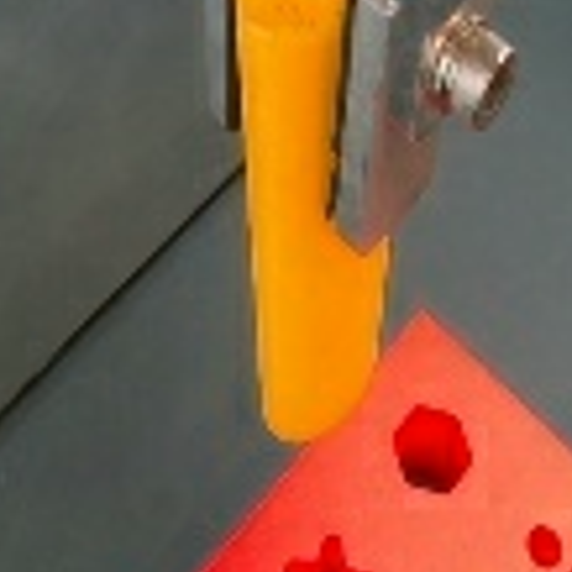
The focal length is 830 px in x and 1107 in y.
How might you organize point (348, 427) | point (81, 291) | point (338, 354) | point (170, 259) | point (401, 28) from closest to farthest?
point (401, 28)
point (338, 354)
point (348, 427)
point (81, 291)
point (170, 259)

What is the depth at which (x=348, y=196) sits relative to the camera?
128mm

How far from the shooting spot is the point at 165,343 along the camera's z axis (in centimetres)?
46.0

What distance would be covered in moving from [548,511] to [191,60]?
0.912 feet

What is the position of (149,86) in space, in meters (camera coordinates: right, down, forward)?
(-0.079, -0.086, 0.476)

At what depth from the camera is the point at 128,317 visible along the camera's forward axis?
0.468 m

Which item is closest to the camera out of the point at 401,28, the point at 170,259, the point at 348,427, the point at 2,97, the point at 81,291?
the point at 401,28

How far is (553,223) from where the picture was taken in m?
0.505

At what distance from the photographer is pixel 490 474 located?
36.8 centimetres

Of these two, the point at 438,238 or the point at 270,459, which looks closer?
the point at 270,459

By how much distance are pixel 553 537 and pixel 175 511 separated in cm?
18.0

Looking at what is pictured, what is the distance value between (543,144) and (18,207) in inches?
12.85

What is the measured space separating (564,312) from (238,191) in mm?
200

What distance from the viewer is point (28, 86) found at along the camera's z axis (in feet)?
1.421

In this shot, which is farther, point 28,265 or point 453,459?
point 28,265

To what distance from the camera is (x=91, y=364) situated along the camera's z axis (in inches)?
17.81

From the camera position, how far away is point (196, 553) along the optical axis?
0.403 meters

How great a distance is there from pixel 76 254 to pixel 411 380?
192 millimetres

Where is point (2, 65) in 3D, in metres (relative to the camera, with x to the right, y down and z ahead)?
(-0.147, -0.086, 0.424)

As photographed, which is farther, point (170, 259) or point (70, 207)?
point (170, 259)

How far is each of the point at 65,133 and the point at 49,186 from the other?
0.023 m

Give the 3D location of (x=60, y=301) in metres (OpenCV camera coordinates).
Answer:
(-0.124, 0.007, 0.448)

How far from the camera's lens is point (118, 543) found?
0.404 meters
